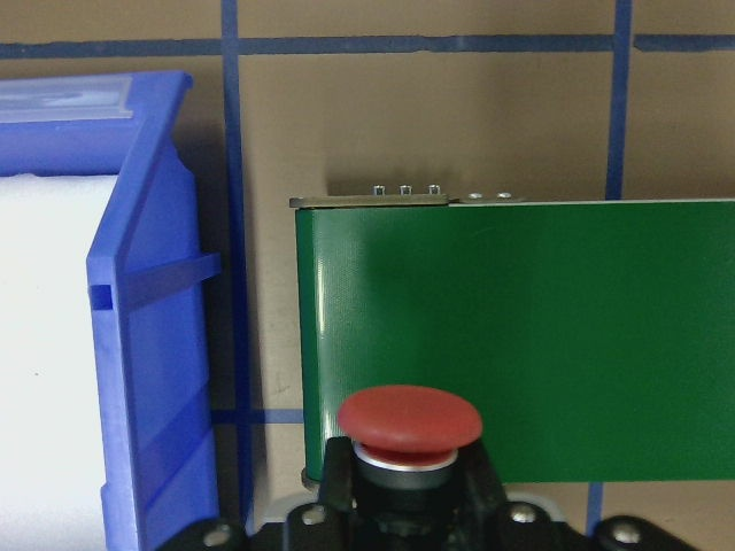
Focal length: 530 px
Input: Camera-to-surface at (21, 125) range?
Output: 27.6 cm
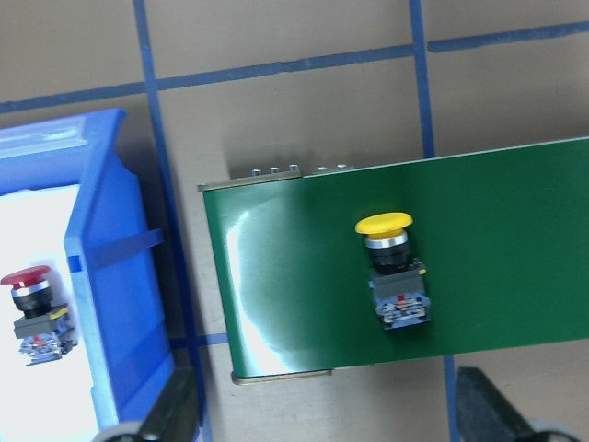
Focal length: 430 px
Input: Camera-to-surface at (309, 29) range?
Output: 37.1 cm
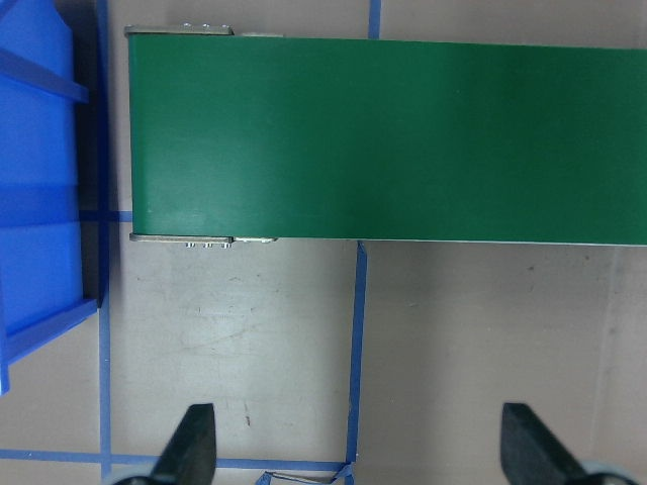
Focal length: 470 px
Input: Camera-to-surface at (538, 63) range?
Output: 35.3 cm
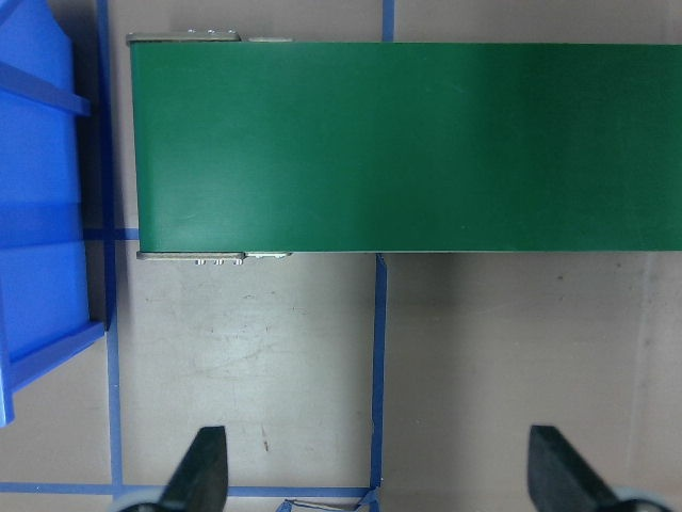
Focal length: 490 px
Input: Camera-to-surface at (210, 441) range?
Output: 13.4 cm
